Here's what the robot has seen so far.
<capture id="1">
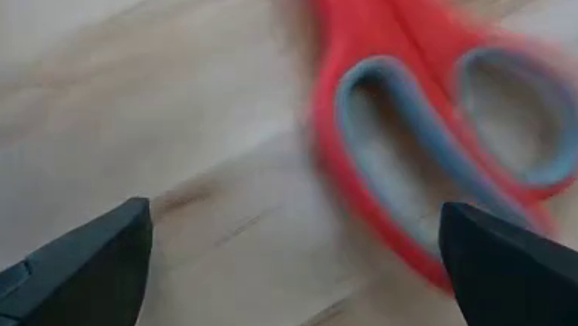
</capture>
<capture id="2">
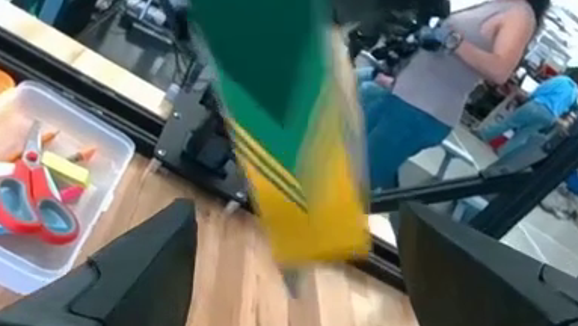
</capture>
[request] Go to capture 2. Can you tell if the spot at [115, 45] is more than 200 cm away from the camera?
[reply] yes
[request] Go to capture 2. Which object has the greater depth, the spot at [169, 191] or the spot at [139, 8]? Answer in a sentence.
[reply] I'd go with the spot at [139, 8].
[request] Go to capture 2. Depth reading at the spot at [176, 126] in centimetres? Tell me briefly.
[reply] 62.5 cm.
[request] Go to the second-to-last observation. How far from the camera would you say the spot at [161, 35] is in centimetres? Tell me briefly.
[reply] Roughly 11.9 cm from the viewpoint.
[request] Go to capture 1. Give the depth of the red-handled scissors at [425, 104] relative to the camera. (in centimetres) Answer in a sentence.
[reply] I'd say 11.9 cm.
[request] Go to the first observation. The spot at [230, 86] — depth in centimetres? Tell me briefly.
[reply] Approximately 12.2 cm.
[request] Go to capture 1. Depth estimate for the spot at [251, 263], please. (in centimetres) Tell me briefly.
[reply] 12.1 cm or so.
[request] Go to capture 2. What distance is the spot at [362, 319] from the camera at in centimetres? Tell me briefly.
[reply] Close to 59.8 cm.
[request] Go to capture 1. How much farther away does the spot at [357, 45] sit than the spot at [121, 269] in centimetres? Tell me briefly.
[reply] Close to 3.2 cm.
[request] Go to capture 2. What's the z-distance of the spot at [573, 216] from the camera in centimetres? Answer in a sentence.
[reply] Its depth is about 522.3 cm.
